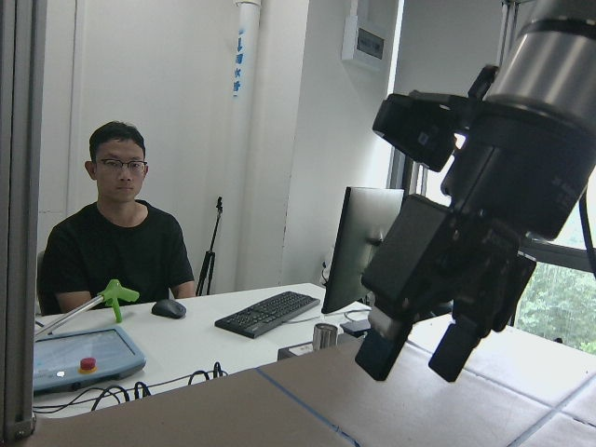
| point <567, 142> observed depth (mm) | 286 |
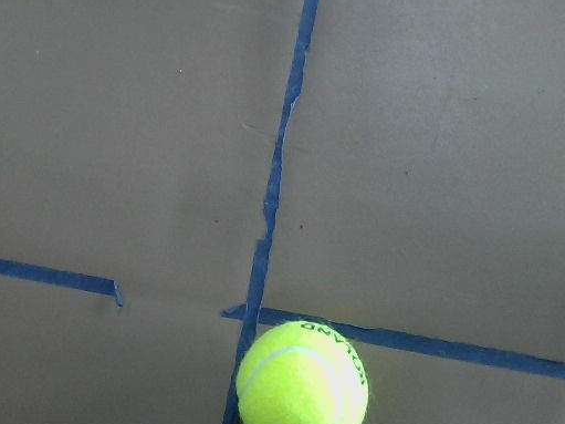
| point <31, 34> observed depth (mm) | 376 |
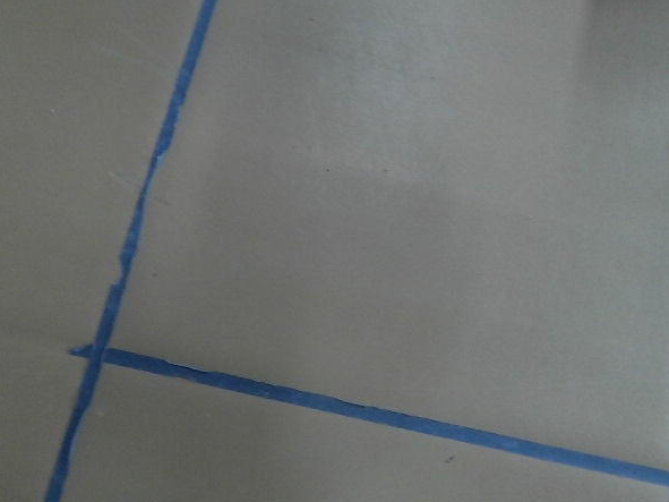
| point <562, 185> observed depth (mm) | 380 |
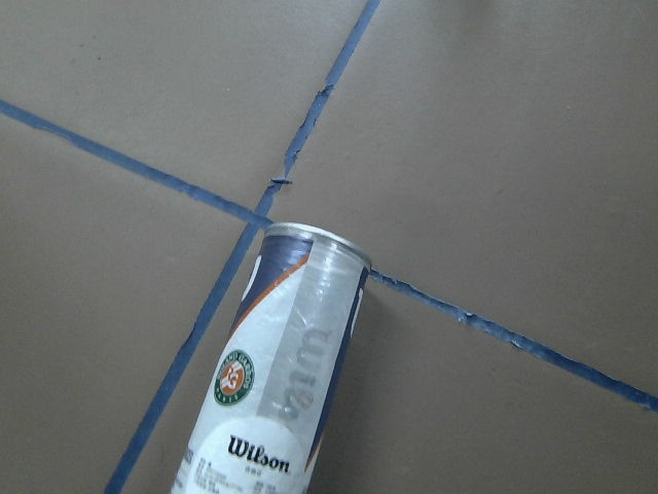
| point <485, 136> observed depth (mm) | 399 |
